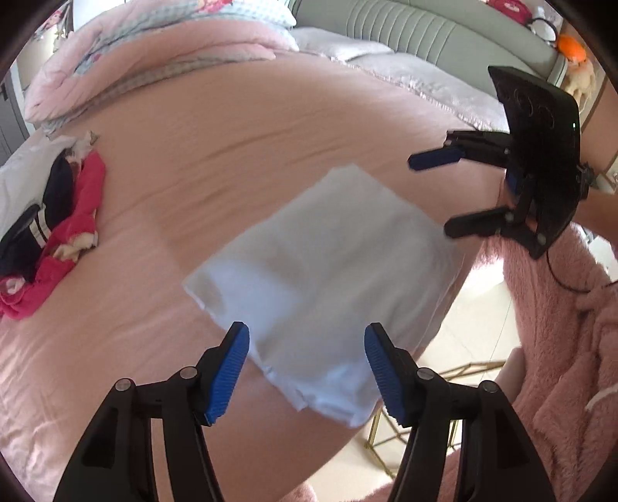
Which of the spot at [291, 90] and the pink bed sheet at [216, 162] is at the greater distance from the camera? spot at [291, 90]
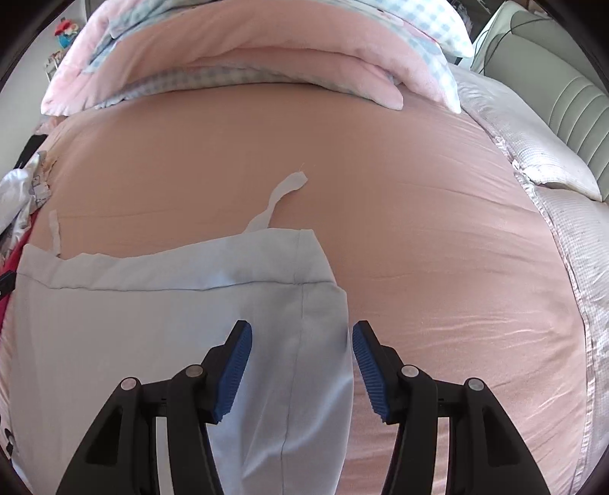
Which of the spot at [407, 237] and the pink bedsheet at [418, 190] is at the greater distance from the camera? pink bedsheet at [418, 190]
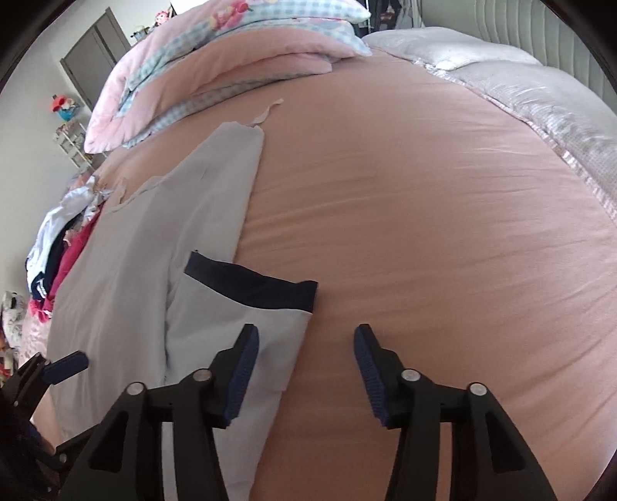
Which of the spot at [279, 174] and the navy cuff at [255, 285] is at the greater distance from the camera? spot at [279, 174]
